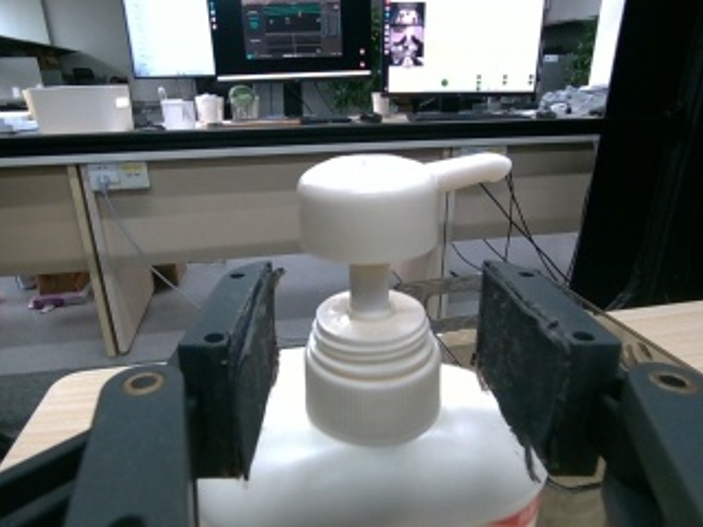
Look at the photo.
Where in the image do you see a long desk, and how far from the camera (in cm)? It may not be in the frame, in which case answer "can't see it". -> (x=238, y=137), 100.4 cm
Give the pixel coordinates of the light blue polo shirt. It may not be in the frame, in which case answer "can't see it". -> can't see it
